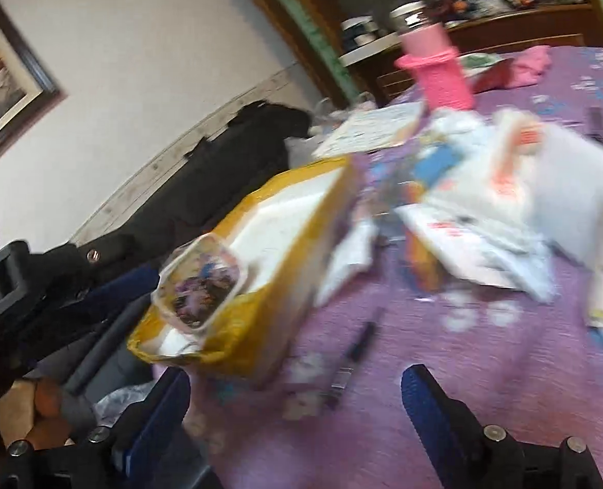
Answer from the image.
depth reading for the pouch at (x=201, y=288) (inches):
12
distance camera to pixel (x=198, y=39) (inches):
58
camera depth of the dark pen at (x=355, y=358) (inches):
7
point-to-point distance pixel (x=549, y=344)–the pouch at (x=201, y=288) (inches):
11
foreground pick, pixel (x=239, y=122) vs pixel (x=470, y=304):
pixel (x=470, y=304)
pixel (x=549, y=344) distance from lens (inches):
5
